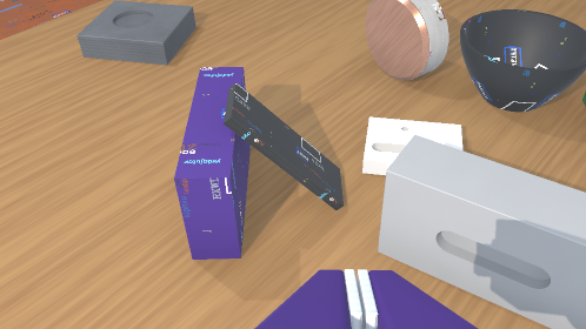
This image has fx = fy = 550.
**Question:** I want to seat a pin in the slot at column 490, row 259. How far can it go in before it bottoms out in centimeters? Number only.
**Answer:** 0.8

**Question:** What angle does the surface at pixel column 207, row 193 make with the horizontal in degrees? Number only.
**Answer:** 90

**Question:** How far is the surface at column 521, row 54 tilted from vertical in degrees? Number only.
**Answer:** 31

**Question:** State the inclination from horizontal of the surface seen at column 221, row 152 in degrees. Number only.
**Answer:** 0

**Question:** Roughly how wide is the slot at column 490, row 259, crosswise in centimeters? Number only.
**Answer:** 1.9

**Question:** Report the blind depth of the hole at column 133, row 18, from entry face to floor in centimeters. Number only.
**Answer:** 0.5

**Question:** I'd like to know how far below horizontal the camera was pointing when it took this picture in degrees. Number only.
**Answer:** 40

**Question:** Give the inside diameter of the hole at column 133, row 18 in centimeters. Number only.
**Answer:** 4.4

